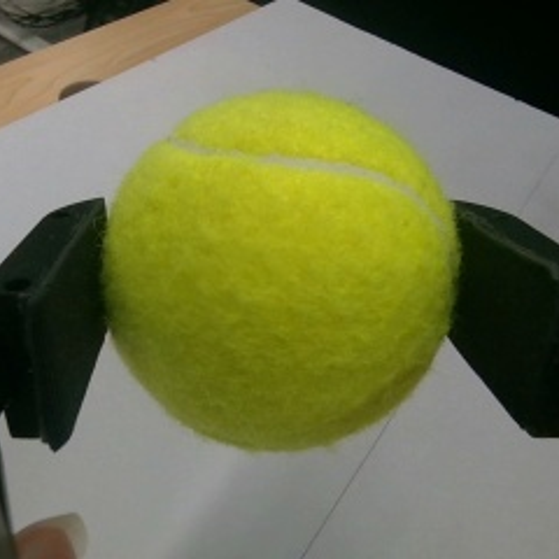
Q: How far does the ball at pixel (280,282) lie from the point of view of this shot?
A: 0.081 meters
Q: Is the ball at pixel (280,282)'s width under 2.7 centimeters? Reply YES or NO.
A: NO
